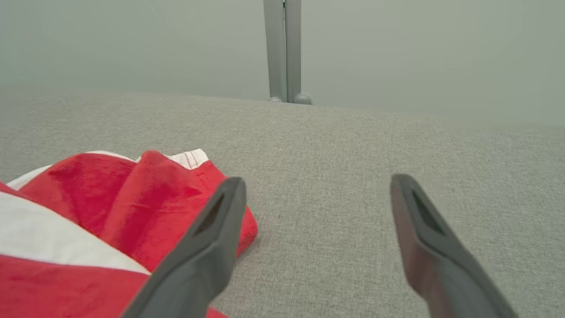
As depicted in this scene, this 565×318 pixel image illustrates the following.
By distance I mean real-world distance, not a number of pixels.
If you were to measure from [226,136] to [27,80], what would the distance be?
0.736m

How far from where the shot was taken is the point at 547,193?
28.7 cm

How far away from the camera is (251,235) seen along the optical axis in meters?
0.242

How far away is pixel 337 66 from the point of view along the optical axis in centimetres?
72.7

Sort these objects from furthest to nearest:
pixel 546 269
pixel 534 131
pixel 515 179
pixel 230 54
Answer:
pixel 230 54, pixel 534 131, pixel 515 179, pixel 546 269

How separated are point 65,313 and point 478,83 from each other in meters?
0.731

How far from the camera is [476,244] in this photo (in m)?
0.240

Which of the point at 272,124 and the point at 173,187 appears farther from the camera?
the point at 272,124

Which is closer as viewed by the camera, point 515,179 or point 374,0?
point 515,179

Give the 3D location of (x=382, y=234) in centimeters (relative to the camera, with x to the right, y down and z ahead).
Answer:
(7.0, 5.2, 25.1)

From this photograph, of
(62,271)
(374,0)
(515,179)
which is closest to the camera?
(62,271)

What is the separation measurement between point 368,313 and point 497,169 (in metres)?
0.199

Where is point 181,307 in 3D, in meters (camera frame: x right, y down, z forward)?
(-0.019, 0.028, 0.070)

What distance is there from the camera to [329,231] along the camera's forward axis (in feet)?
0.837

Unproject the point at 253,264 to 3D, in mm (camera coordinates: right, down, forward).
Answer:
(-18, 67, 235)

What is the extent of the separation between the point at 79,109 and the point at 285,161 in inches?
11.06

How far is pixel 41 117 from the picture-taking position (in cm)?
43.4

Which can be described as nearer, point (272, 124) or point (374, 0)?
point (272, 124)

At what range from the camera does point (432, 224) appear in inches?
3.30

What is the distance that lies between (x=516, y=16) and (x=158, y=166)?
654mm

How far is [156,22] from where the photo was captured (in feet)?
2.416

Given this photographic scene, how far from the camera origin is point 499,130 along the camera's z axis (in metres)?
0.381

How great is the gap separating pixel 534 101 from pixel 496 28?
170 mm
